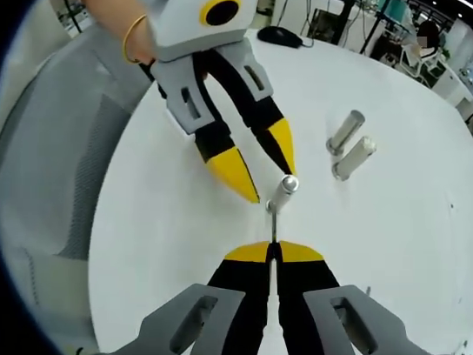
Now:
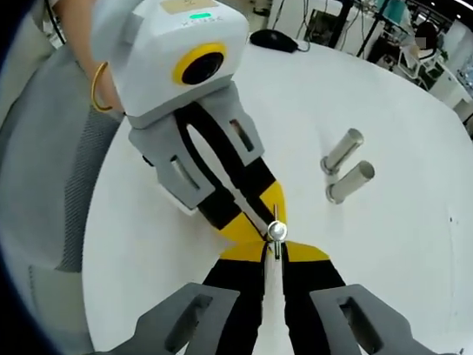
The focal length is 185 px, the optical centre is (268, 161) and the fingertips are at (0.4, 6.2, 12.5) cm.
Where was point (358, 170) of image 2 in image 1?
[361, 145]
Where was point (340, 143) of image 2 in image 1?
[343, 124]
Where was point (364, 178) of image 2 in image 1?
[367, 152]
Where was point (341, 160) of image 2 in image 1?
[345, 140]
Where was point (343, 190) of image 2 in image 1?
[347, 166]
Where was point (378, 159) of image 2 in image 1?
[379, 142]
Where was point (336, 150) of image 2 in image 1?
[340, 130]
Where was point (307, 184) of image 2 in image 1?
[315, 164]
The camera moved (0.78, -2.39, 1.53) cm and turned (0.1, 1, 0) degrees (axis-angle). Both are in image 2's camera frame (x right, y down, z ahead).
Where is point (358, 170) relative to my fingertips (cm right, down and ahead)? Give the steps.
Same point in image 1: (361, 145)
Lens distortion: too large to triangulate
Depth ≈ 15.1 cm
Right of the camera ≈ 8.0 cm
Down from the camera ≈ 0.8 cm
Offset = (right, down, depth) - fingertips = (8.0, 0.8, 15.1) - (0.4, 6.2, 12.5) = (7.6, -5.4, 2.6) cm
Between the fingers? no
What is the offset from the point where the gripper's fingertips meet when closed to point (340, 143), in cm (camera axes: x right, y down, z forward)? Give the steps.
Same point in image 1: (343, 124)
Lens distortion: too large to triangulate
Depth ≈ 18.7 cm
Right of the camera ≈ 7.7 cm
Down from the camera ≈ -2.0 cm
Offset = (right, down, depth) - fingertips = (7.7, -2.0, 18.7) - (0.4, 6.2, 12.5) = (7.3, -8.2, 6.2) cm
Between the fingers? no
